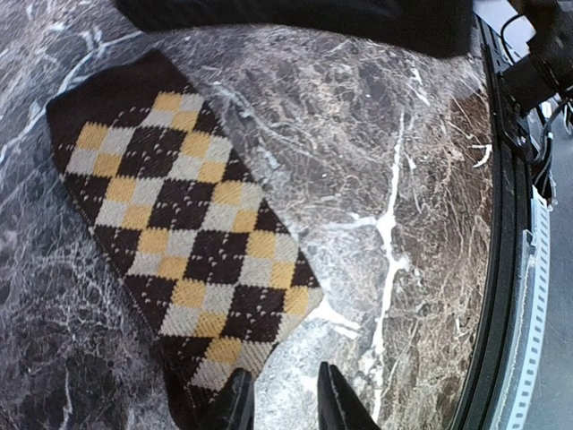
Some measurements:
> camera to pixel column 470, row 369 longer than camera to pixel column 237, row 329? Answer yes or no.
yes
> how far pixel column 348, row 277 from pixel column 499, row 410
7.7 inches
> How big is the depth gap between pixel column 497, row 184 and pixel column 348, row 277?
3.1 inches
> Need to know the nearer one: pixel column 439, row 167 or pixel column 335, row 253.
pixel column 335, row 253
